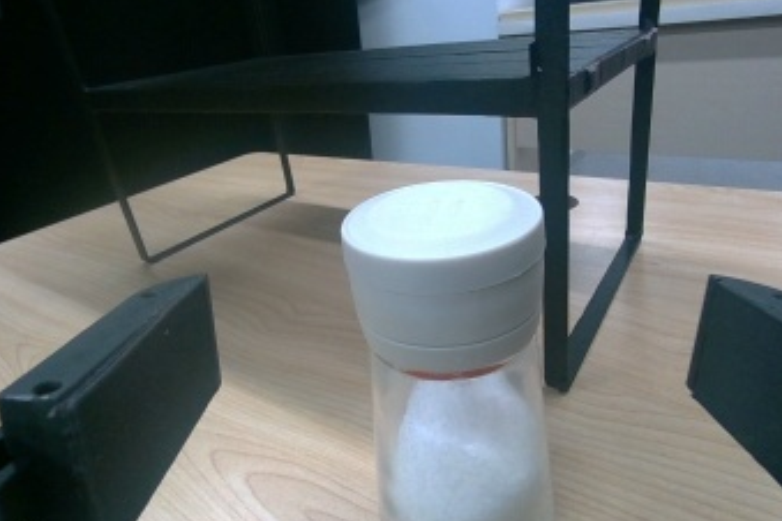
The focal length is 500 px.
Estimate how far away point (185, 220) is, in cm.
58.9
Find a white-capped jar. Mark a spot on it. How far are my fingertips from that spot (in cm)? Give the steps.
Where the fingertips would meet: pixel (447, 287), depth: about 11.2 cm
White-capped jar: pixel (444, 238), depth: about 12.8 cm
Forward = object depth - fingertip depth = 12.8 - 11.2 = 1.6 cm
Right of the fingertips: about 0.0 cm
Down from the fingertips: about -1.2 cm
Straight-line distance = sqrt(forward^2 + right^2 + down^2) = sqrt(1.6^2 + 0.0^2 + (-1.2)^2) = 2.0 cm
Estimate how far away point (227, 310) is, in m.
0.385
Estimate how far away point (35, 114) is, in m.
1.230
